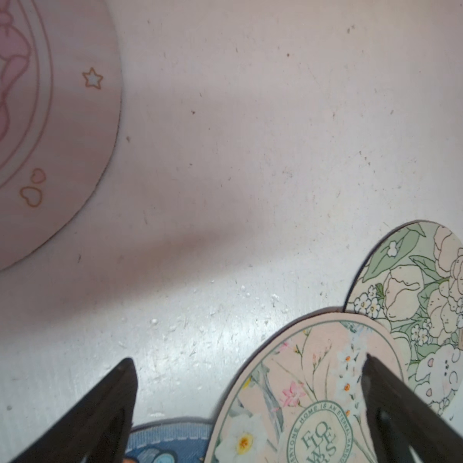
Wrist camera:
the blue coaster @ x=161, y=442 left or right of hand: Left.
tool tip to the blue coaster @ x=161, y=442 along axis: 14mm.
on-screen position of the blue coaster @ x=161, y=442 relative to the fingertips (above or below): Below.
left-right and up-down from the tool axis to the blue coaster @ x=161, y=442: Left 45mm; down 73mm.
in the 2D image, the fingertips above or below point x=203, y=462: Above.
